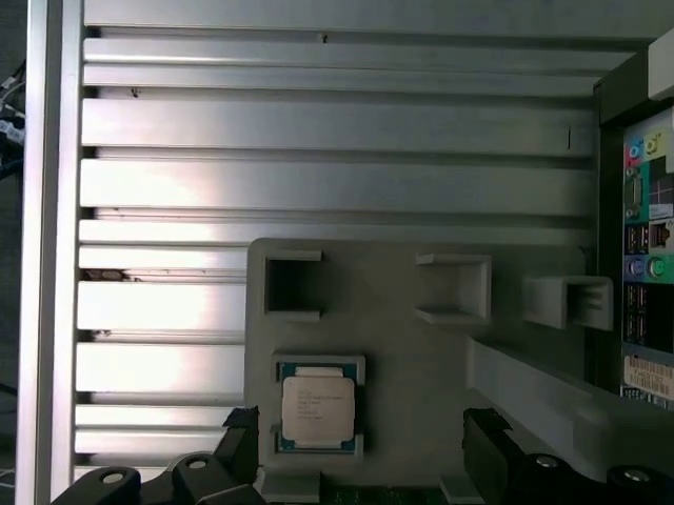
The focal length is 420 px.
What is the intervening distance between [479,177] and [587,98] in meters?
0.091

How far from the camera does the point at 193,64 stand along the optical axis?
0.271 metres

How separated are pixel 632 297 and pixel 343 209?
18.3 centimetres

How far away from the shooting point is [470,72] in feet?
0.897

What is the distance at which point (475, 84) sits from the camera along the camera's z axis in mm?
273

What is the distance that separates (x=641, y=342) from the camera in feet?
0.783

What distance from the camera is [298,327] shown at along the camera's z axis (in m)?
0.263

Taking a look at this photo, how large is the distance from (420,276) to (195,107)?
0.182m

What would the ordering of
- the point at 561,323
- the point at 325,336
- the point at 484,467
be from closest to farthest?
1. the point at 484,467
2. the point at 561,323
3. the point at 325,336

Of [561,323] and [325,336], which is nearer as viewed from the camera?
[561,323]

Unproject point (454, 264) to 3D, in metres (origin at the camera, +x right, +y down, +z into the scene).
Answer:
(0.069, 0.004, 0.243)

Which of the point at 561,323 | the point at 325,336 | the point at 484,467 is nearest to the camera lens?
the point at 484,467

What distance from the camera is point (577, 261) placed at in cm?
26.8

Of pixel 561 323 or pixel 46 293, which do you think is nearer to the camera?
pixel 561 323

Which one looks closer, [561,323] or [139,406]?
[561,323]

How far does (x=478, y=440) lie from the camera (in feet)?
0.402

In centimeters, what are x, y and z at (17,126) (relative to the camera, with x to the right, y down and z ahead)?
(-81.3, -33.4, 104.8)

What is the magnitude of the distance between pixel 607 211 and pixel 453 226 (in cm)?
9.3

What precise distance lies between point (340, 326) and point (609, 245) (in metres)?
0.174

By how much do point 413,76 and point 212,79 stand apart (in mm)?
132

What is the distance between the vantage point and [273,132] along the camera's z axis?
0.270 meters

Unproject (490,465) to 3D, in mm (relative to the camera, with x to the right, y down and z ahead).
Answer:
(42, 57, 114)

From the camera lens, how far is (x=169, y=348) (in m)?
0.267
